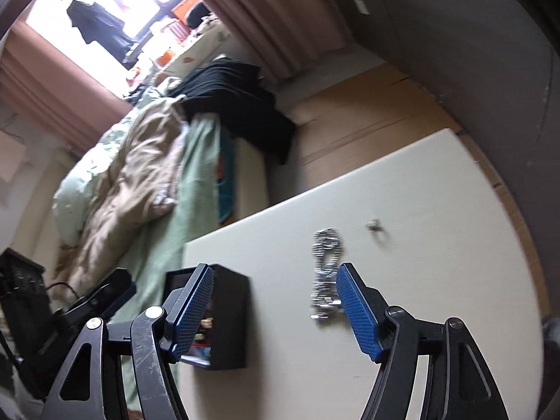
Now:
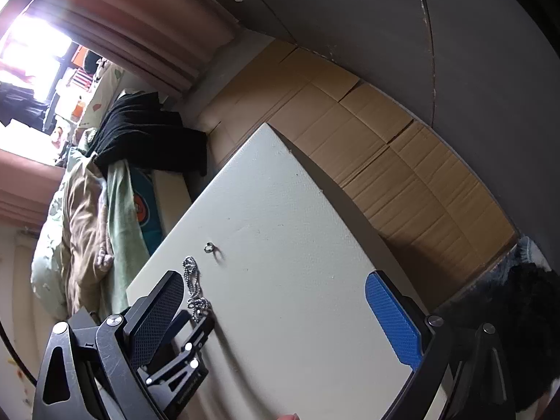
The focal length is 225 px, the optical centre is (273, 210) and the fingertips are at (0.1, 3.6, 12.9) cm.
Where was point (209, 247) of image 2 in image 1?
[374, 224]
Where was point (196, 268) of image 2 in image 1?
[339, 245]
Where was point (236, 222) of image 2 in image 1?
[416, 207]
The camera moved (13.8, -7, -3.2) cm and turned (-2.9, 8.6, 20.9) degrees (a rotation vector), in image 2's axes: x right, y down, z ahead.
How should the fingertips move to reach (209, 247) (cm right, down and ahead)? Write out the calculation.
Match in image 1: (374, 224)
Lens distortion: small
With the camera's turn undone = (374, 224) rotated by (2.9, -8.6, -20.9) degrees = (333, 183)
Shift in x = 333 - 209 = 124 px
Pixels from centre = 333 - 273 = 60 px
Depth = (focal length * move right - pixels from centre * move ahead) / shift = (225 * 13.8 - 60 * (-3.2)) / 124 = (3105 - (-192)) / 124 = 3297 / 124 = 26.6 cm
Right of the camera ~ -7.8 cm
Down from the camera ~ 4.6 cm
Offset = (right, down, depth) - fingertips = (-7.8, 4.6, 26.6) - (0.1, 3.6, 12.9) = (-7.9, 1.0, 13.7) cm
Between the fingers? no
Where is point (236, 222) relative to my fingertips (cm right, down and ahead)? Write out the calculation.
Match in image 1: (416, 207)
Lens distortion: too large to triangulate
Estimated depth ~ 23.8 cm
Right of the camera = (x - centre x) * depth / focal length = (236 - 273) * 23.8 / 225 = -3.9 cm
Down from the camera = (y - centre y) * depth / focal length = (222 - 210) * 23.8 / 225 = 1.3 cm
Offset = (right, down, depth) - fingertips = (-3.9, 1.3, 23.8) - (0.1, 3.6, 12.9) = (-4.0, -2.3, 10.9) cm
Between the fingers? no
